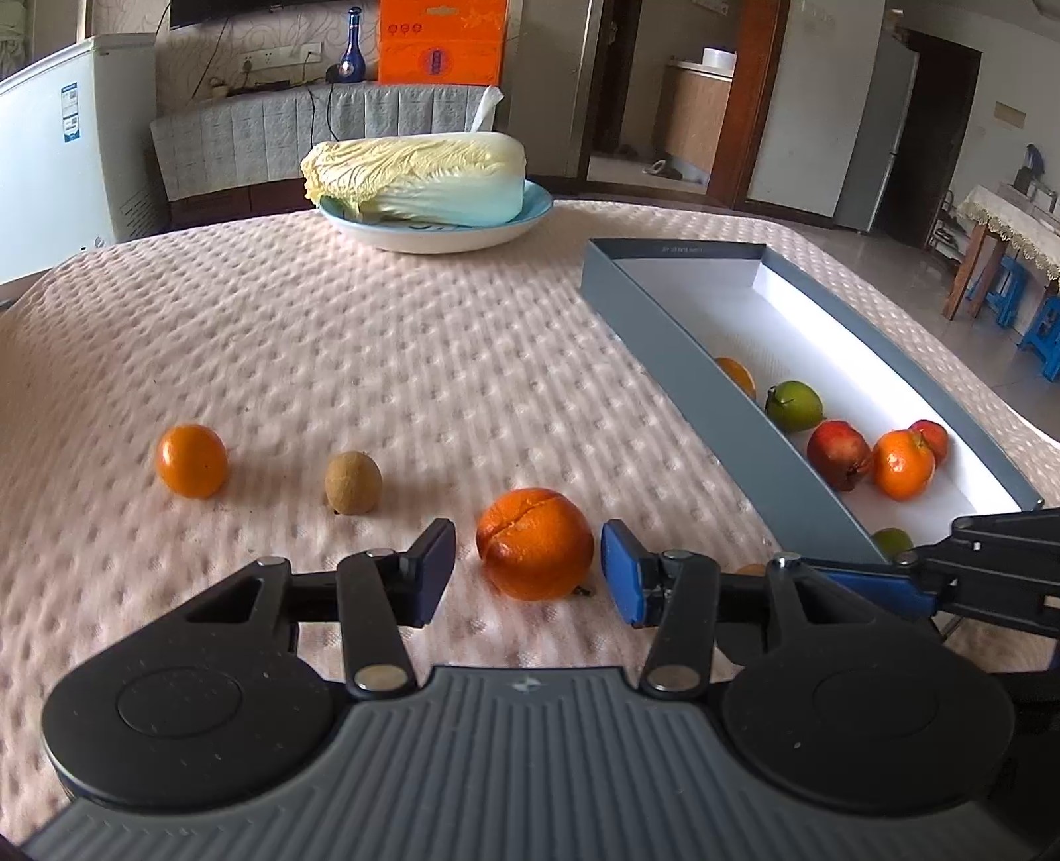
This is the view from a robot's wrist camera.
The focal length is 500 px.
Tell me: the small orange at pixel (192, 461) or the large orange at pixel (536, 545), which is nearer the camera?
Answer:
the large orange
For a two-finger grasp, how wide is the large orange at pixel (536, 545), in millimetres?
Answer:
36mm
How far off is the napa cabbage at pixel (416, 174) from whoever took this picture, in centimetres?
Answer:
35.5cm
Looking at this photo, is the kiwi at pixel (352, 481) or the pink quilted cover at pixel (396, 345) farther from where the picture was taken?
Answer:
the pink quilted cover
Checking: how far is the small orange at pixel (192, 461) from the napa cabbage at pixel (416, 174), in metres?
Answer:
0.288m
